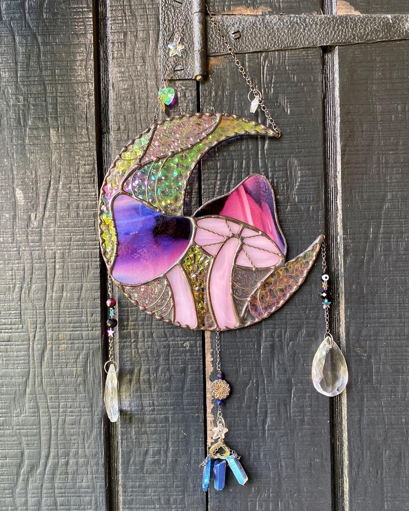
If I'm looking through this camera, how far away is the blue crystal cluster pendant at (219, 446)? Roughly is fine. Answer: 0.37 metres
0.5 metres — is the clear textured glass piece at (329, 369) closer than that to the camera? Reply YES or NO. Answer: YES
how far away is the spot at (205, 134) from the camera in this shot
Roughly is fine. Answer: 0.36 metres
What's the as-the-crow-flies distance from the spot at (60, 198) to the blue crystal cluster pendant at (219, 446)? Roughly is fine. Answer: 0.26 metres
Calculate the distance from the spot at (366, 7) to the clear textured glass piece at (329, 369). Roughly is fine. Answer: 0.31 metres
